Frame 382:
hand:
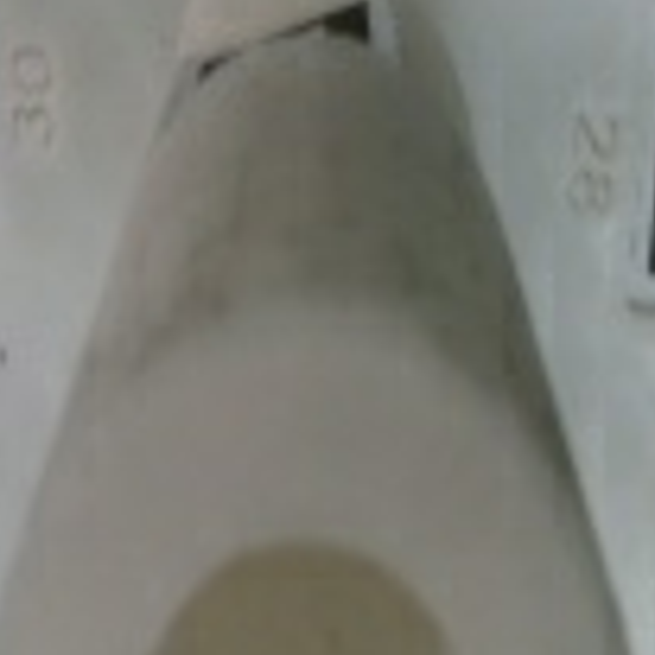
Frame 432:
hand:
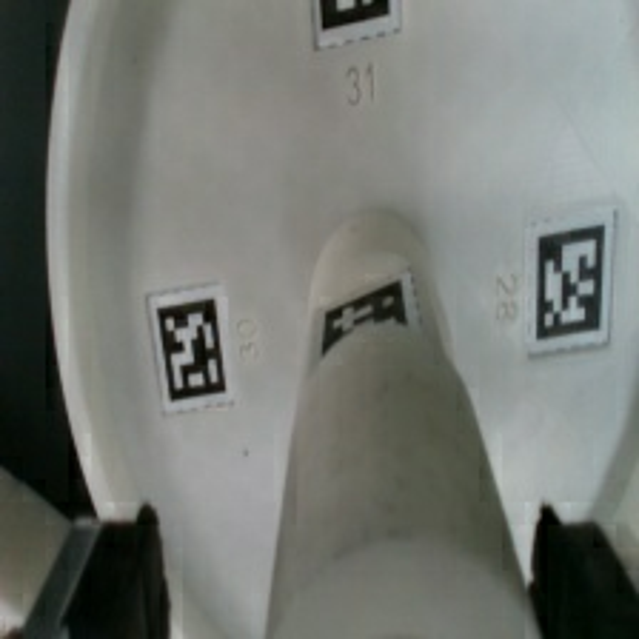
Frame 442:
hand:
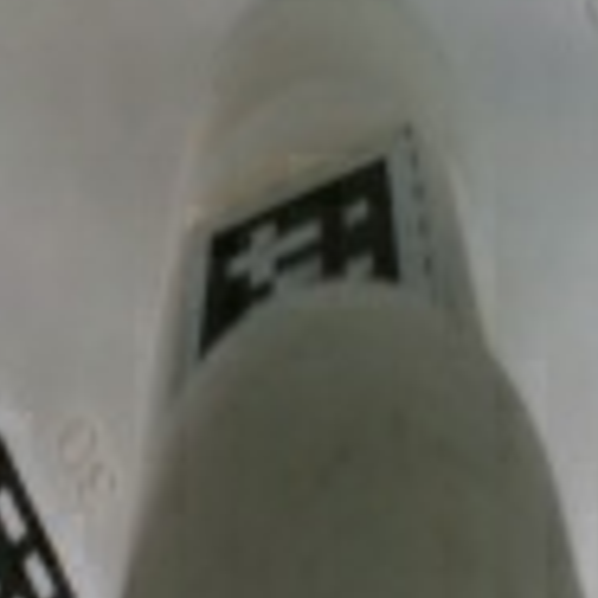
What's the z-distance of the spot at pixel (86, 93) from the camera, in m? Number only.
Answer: 0.145
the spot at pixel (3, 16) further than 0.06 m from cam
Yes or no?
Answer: Yes.
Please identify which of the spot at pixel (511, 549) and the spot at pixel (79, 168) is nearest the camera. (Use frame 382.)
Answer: spot at pixel (511, 549)
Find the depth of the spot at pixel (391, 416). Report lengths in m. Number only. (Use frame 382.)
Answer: 0.062
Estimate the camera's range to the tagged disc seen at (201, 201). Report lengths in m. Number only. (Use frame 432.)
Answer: 0.146
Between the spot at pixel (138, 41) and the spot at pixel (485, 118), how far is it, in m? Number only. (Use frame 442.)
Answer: 0.050
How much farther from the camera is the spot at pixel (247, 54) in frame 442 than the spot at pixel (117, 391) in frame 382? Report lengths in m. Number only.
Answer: 0.073
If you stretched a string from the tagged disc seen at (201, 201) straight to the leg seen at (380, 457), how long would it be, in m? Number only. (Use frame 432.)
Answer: 0.098
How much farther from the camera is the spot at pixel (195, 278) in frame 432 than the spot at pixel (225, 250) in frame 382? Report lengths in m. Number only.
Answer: 0.083
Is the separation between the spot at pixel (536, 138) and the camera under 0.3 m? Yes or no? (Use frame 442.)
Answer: Yes.
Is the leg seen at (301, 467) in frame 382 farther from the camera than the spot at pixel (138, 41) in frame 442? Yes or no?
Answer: No.
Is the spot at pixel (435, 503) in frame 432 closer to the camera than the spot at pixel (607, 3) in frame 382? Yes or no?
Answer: Yes.
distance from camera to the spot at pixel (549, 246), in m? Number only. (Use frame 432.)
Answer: 0.144
